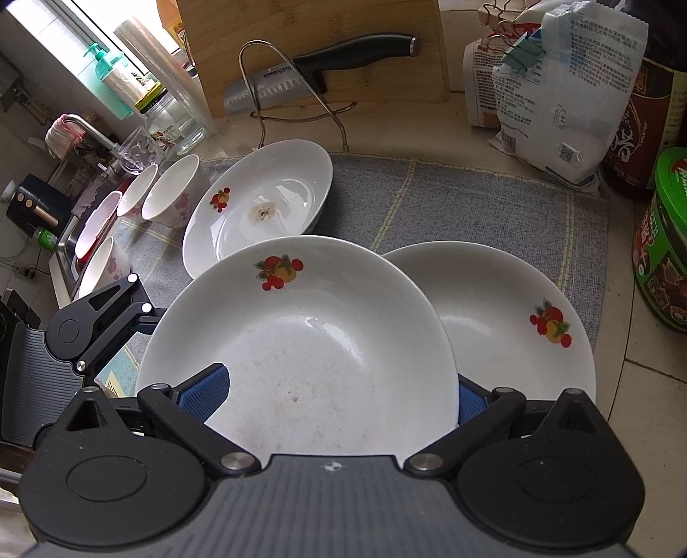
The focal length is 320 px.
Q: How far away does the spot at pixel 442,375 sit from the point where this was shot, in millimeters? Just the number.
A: 110
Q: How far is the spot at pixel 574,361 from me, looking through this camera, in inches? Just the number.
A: 5.2
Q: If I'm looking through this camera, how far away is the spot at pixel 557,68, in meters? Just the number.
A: 0.131
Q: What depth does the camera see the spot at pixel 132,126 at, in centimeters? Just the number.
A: 78.7
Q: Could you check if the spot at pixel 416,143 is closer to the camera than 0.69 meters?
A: Yep.
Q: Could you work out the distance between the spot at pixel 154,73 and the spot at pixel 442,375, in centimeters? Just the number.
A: 60.1
